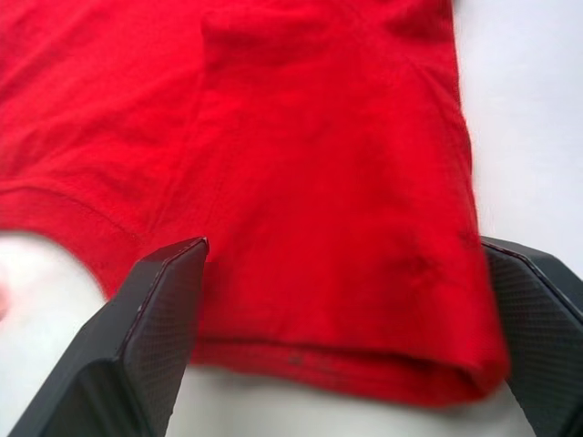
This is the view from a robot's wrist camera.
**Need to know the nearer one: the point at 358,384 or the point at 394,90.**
The point at 358,384.

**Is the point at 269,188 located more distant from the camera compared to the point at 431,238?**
Yes.

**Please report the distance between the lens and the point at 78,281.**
134 mm.

